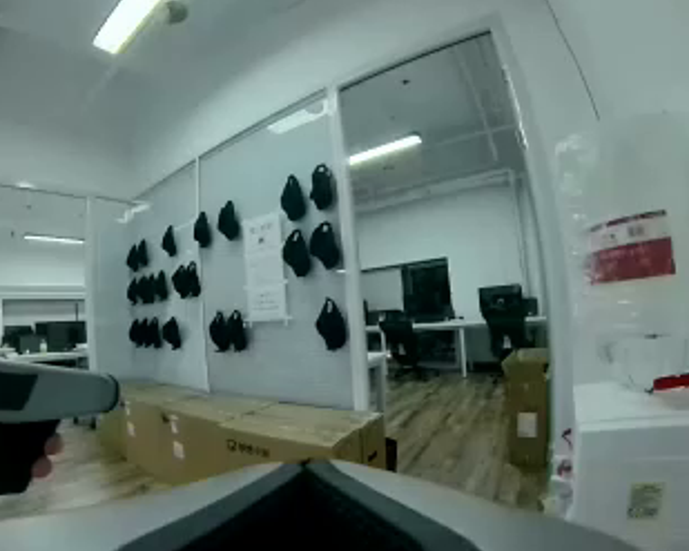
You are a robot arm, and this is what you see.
Work out how far the surface at 471,286 is from the camera's viewpoint. No need to be exact. ~14 feet
Work out how far the surface at 81,103 is from the camera's viewpoint. No need to be exact. ~8 feet
Work out how far the surface at 195,369 is from the camera's viewpoint. No need to be exact. ~8 feet
Work out how far the surface at 484,181 is from the camera's viewpoint. No need to be exact. ~14 feet
Work out how far the surface at 558,266 is from the camera's viewpoint. No need to be exact. ~4 feet
